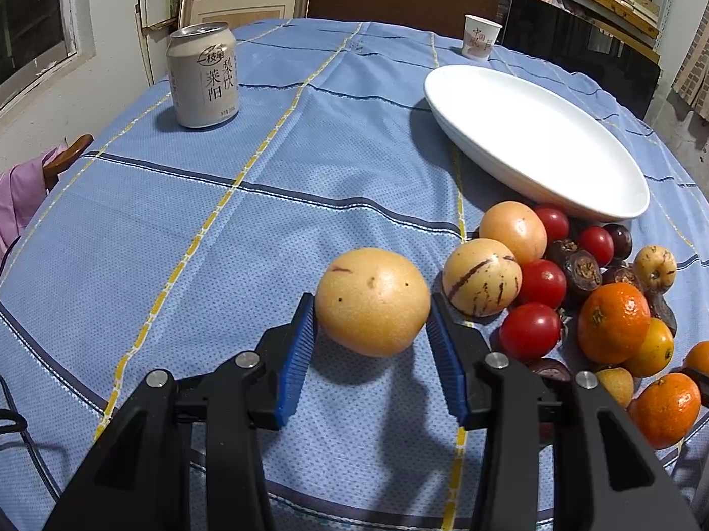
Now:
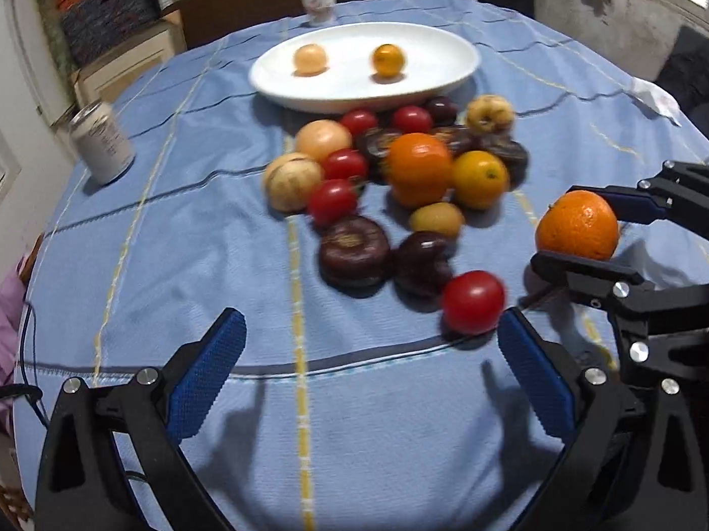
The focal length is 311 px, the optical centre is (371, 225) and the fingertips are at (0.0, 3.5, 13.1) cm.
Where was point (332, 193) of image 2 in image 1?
[539, 323]
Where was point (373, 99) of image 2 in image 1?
[568, 201]
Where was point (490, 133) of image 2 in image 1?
[655, 290]
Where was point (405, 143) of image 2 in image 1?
[619, 293]
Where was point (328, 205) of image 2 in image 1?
[533, 339]
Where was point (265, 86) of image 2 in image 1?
[453, 117]
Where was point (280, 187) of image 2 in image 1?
[484, 289]
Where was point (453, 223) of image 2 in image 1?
[629, 395]
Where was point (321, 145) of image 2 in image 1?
[521, 242]
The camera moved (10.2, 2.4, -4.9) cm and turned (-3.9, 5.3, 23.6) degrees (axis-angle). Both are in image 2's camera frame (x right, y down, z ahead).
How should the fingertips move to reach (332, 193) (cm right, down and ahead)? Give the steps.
Same point in image 1: (539, 323)
Lens distortion: too large to triangulate
Estimated depth ≈ 18.1 cm
Right of the camera = (x - centre x) · depth / focal length = (332 - 371) · 18.1 / 311 = -2.3 cm
Down from the camera = (y - centre y) · depth / focal length = (193 - 225) · 18.1 / 311 = -1.9 cm
Offset = (right, down, depth) - fingertips = (-2.3, -1.9, 18.1) - (0.0, 3.5, 13.1) = (-2.3, -5.4, 5.0) cm
Between the fingers? no
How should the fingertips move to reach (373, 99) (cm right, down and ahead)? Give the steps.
Same point in image 1: (568, 201)
Lens distortion: too large to triangulate
Estimated depth ≈ 23.2 cm
Right of the camera ≈ 0.2 cm
Down from the camera ≈ -10.0 cm
Offset = (right, down, depth) - fingertips = (0.2, -10.0, 23.2) - (0.0, 3.5, 13.1) = (0.2, -13.5, 10.1) cm
Between the fingers? no
